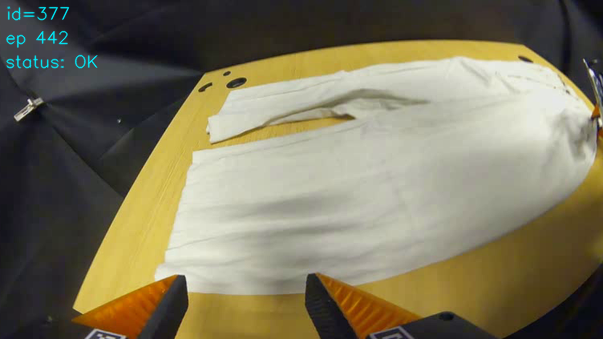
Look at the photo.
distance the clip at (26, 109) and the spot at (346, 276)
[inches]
36.3
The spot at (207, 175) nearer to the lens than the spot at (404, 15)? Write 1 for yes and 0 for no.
1
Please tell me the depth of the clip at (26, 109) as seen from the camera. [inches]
16.0
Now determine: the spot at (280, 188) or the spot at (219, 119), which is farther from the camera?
spot at (219, 119)
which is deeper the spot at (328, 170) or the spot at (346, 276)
spot at (328, 170)
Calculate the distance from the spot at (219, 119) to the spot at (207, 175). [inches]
6.7
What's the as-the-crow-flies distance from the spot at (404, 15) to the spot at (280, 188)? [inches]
23.2
